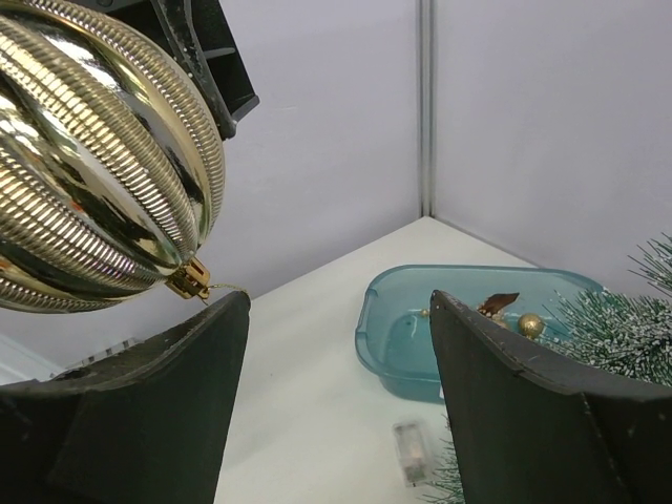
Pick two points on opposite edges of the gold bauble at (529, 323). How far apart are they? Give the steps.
Actual size ≈ 3.9 cm
Endpoints: (521, 316), (540, 334)
Size in pixels = sqrt((540 - 521)^2 + (334 - 316)^2) = 26 px
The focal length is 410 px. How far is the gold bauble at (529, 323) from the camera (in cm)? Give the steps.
Distance from the camera = focal length * actual size / size in pixels = 410 * 3.9 / 26 = 61.5 cm
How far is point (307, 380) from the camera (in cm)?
63.4
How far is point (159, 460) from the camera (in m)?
0.078
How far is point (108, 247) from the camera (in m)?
0.085
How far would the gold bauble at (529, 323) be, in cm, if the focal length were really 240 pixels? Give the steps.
Distance from the camera = focal length * actual size / size in pixels = 240 * 3.9 / 26 = 36.0 cm
